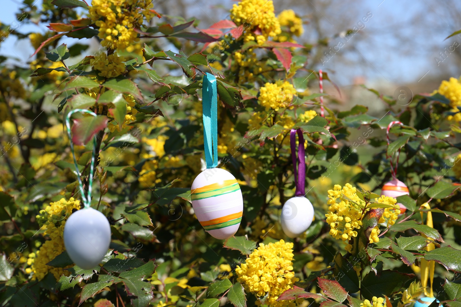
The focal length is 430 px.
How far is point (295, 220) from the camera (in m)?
0.445
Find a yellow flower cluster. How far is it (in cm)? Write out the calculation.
Pixel: (55, 234)
Edges: (39, 279), (63, 198)
Span in the image = √((63 − 39)² + (279 − 198)²) = 84 px
Real span ≈ 8.9 cm
Distance from the camera = focal length × real span ÷ span in the image = 430 × 8.9 ÷ 84 = 45.6 cm
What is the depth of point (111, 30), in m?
0.405
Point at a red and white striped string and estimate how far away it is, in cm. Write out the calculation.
Pixel: (398, 154)
Edges: (391, 121), (394, 179)
Span in the image = √((394 − 391)² + (179 − 121)²) = 58 px
Real span ≈ 6.9 cm
Distance from the camera = focal length × real span ÷ span in the image = 430 × 6.9 ÷ 58 = 51.2 cm
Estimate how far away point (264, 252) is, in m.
0.422
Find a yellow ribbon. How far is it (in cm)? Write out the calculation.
Pixel: (425, 263)
Edges: (426, 202), (428, 296)
Span in the image = √((428 − 426)² + (296 − 202)²) = 94 px
Real span ≈ 9.9 cm
Distance from the camera = focal length × real span ÷ span in the image = 430 × 9.9 ÷ 94 = 45.3 cm
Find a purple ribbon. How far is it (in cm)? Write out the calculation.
Pixel: (300, 160)
Edges: (295, 129), (301, 195)
Span in the image = √((301 − 295)² + (195 − 129)²) = 66 px
Real span ≈ 7.2 cm
Distance from the camera = focal length × real span ÷ span in the image = 430 × 7.2 ÷ 66 = 46.9 cm
